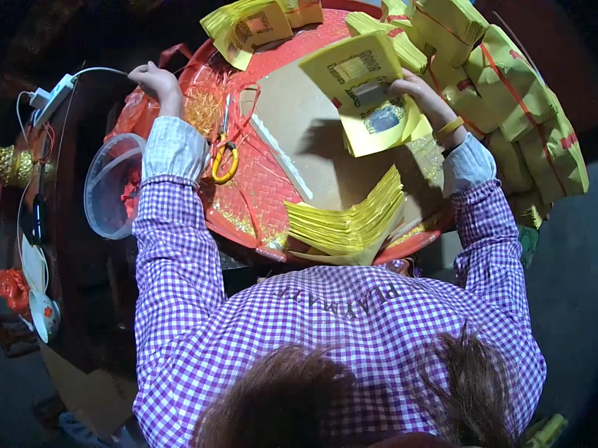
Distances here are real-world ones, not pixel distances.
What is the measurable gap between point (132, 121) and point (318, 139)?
16.47 inches

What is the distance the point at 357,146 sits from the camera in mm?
327

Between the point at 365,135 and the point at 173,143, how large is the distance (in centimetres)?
29.4

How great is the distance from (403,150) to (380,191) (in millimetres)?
196

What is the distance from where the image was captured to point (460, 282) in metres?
0.295

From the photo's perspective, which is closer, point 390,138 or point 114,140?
point 390,138

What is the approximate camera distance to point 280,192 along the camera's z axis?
453 mm

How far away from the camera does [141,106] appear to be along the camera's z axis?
381mm

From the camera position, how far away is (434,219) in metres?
0.409

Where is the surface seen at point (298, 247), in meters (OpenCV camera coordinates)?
(0.000, 0.043, 0.434)

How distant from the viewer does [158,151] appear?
0.928ft

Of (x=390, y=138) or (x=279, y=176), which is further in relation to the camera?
(x=279, y=176)

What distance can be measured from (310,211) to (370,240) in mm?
88

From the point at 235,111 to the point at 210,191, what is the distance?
0.194m

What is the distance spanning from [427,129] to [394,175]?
0.296 ft

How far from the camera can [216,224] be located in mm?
407

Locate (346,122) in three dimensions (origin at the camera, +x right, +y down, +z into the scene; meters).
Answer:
(0.079, -0.161, 0.337)

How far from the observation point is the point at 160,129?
28.4cm

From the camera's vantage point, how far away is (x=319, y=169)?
43.5cm

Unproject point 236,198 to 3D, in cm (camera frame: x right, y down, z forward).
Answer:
(-12.8, -5.3, 45.8)
